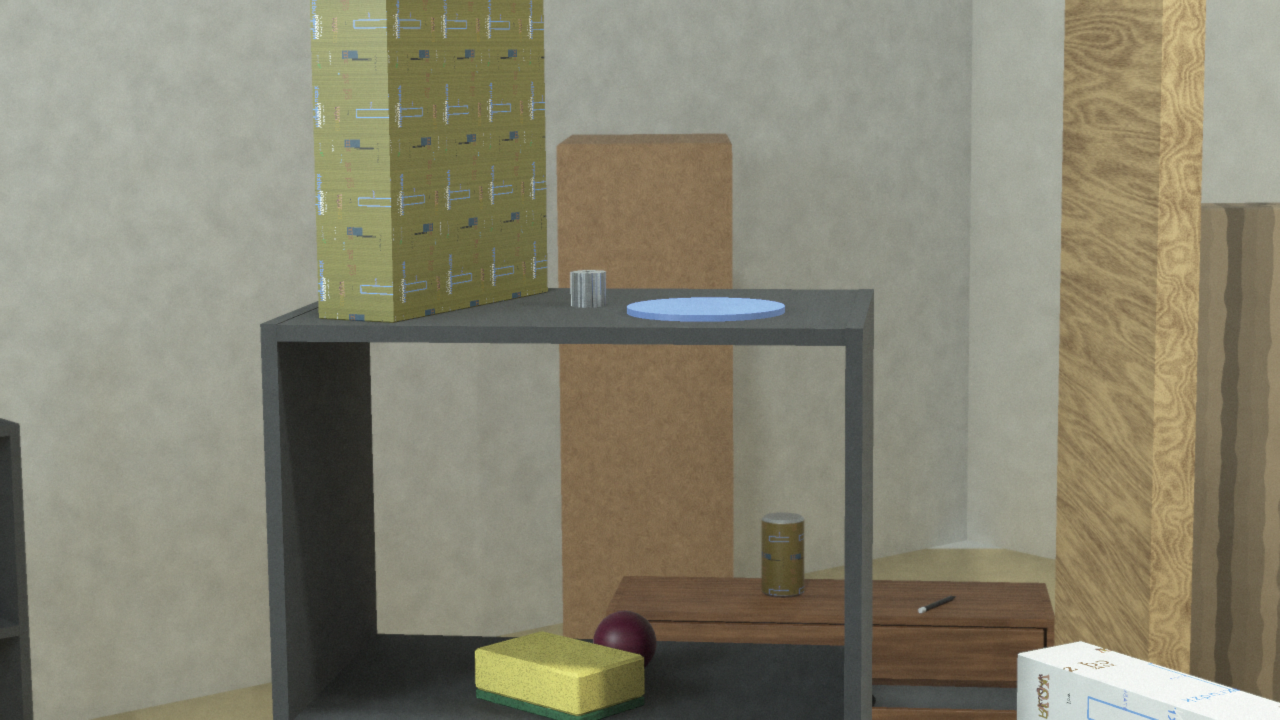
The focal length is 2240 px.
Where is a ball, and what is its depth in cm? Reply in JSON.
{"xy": [627, 634], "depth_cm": 149.0}
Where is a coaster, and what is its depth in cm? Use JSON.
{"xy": [705, 309], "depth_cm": 139.6}
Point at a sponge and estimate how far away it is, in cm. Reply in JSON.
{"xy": [559, 677], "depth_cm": 140.0}
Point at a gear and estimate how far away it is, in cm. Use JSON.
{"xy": [588, 288], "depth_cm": 144.6}
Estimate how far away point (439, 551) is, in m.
4.981
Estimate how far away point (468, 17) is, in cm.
143.1
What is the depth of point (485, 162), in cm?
145.9
